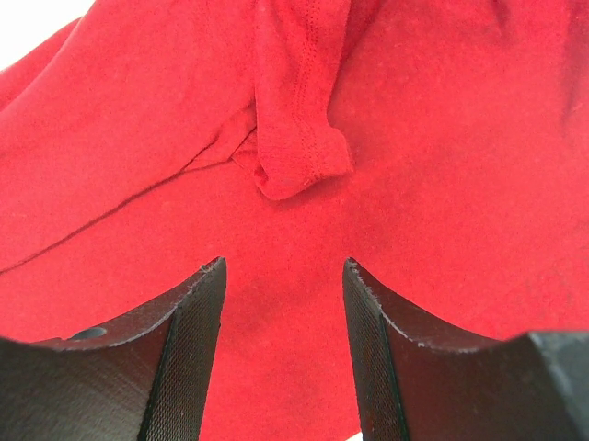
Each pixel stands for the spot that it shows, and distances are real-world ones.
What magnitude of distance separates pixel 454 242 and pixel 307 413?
0.509 feet

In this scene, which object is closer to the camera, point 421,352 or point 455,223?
point 421,352

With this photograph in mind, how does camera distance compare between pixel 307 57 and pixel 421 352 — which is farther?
pixel 307 57

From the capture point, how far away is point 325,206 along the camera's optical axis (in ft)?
0.784

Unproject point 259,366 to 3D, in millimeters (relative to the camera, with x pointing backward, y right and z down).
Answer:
(-247, -28, 99)

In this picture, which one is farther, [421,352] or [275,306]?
[275,306]

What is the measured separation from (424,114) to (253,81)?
0.373ft

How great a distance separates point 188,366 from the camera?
0.098 metres

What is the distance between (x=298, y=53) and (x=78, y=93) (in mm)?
143

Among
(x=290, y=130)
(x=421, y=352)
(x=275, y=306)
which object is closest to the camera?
(x=421, y=352)

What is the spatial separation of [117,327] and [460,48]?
0.251 metres

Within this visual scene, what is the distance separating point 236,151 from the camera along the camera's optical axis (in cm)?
23.4

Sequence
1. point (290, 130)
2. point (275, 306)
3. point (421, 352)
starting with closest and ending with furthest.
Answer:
point (421, 352) < point (290, 130) < point (275, 306)

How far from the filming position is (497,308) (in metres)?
0.241

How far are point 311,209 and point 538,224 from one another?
15.2cm

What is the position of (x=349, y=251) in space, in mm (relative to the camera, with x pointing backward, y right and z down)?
(-241, 33, 19)

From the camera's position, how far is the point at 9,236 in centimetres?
23.9

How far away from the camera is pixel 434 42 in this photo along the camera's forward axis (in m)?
0.232

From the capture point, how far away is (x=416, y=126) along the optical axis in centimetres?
23.6

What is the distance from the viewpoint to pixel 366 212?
23.9cm

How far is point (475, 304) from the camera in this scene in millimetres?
241

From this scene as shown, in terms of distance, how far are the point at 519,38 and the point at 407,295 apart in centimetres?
18.3

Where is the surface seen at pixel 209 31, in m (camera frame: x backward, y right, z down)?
(-0.227, -0.058, -0.122)
